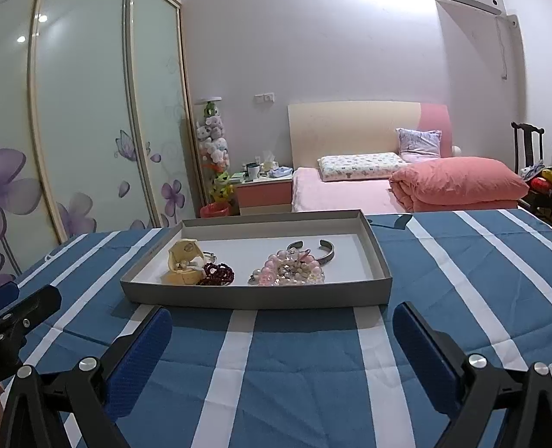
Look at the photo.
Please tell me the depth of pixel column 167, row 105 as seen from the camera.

181 cm.

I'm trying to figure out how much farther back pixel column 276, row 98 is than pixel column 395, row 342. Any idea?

190 cm.

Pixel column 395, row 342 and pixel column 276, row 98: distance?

225 cm.

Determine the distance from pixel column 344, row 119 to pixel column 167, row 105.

144 cm.

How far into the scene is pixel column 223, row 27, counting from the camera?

189 cm.

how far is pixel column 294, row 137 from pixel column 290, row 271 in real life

200 cm.

